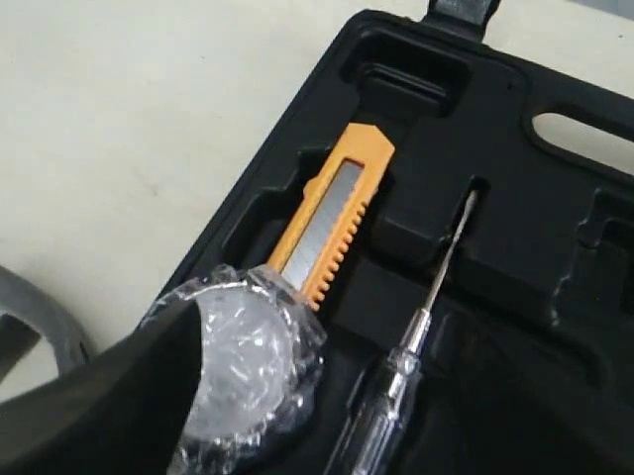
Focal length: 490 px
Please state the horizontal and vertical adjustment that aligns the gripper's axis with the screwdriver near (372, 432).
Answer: right: 1.6 centimeters and down: 4.1 centimeters
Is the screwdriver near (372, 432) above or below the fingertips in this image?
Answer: below
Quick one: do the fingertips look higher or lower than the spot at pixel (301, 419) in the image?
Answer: higher
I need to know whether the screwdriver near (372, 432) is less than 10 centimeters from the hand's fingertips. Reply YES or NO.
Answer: YES
